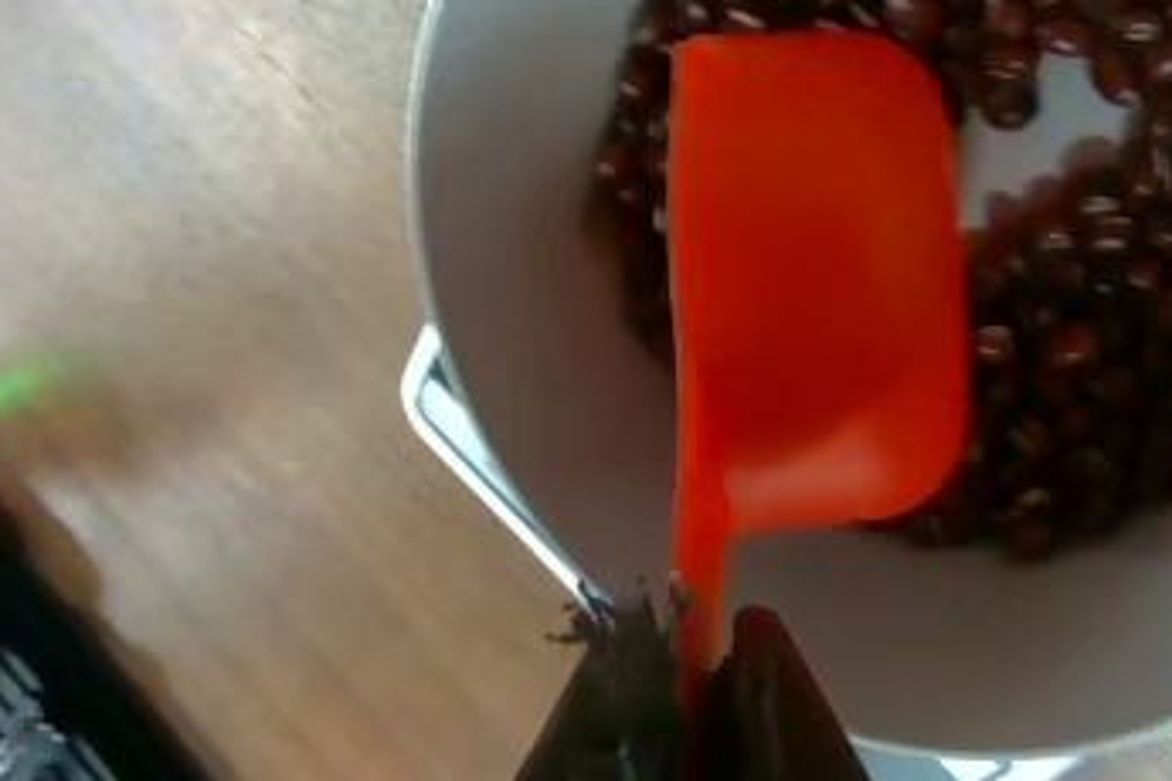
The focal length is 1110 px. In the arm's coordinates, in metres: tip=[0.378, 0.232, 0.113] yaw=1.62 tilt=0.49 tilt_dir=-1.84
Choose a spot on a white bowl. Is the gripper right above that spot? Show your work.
White bowl: at (983, 660)
Spot straight below the gripper: (945, 380)
Offset right in the picture ≈ 0.013 m
Offset up in the picture ≈ -0.027 m
Picture right, in the arm's axes = (cos(yaw), sin(yaw)) = (cos(1.62), sin(1.62)) = (-0.049, 0.999)
Picture up, in the arm's axes = (-sin(yaw), cos(yaw)) = (-0.999, -0.049)
Move = offset right * picture right + offset up * picture up = 0.013 * (-0.049, 0.999) + (-0.027) * (-0.999, -0.049) = (0.026, 0.014) m
Goal = tip + move = (0.378, 0.232) + (0.026, 0.014) = (0.404, 0.246) m
Distance to move = sqrt(0.026^2 + 0.014^2) = 0.030 m
Lined up (within 0.02 m)? 0.030 >= 0.02, so no
